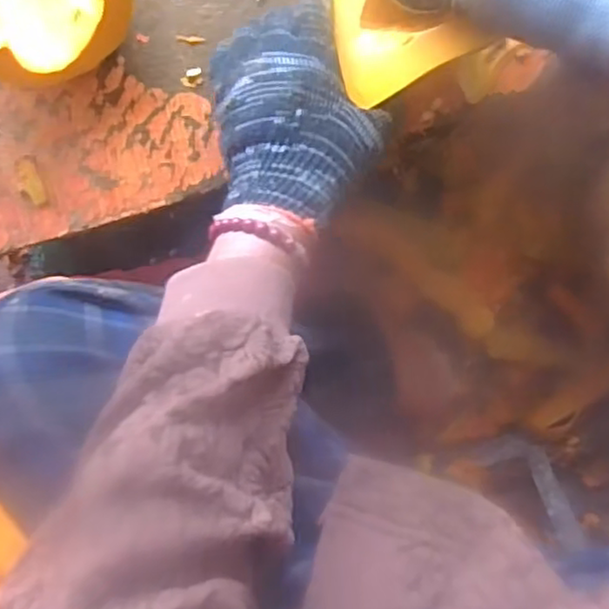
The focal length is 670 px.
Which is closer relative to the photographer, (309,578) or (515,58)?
(309,578)

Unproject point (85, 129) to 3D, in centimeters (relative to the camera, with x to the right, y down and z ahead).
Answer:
(-16.1, -13.2, 48.7)

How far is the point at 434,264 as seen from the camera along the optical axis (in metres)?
0.691

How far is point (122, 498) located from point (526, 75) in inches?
13.95

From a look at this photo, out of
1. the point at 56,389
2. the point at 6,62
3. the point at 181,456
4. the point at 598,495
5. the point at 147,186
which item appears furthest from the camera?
the point at 598,495

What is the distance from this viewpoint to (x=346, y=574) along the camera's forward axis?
1.225 feet

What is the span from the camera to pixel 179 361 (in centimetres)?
33.2

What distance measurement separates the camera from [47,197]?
0.502m

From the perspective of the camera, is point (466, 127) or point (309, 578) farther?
point (466, 127)

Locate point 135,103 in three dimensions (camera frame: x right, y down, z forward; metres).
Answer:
(-0.124, -0.149, 0.481)

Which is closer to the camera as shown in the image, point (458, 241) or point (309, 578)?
point (309, 578)

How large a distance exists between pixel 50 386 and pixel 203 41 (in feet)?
0.855

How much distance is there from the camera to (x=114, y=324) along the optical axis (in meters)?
0.385

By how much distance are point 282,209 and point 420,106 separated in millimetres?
136

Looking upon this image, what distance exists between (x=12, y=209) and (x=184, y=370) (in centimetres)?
25.8

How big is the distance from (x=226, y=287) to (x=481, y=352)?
0.413 m

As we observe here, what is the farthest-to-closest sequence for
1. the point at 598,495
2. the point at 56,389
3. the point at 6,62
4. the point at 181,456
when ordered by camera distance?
1. the point at 598,495
2. the point at 6,62
3. the point at 56,389
4. the point at 181,456

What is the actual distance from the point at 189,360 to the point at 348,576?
0.143 m

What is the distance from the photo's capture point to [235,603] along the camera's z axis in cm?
28.3

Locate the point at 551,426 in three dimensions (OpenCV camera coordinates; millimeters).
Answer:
(255, 120, 717)

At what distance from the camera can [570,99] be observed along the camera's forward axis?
644 mm

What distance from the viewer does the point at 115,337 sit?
37.9 centimetres

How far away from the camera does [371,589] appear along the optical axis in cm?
37.1
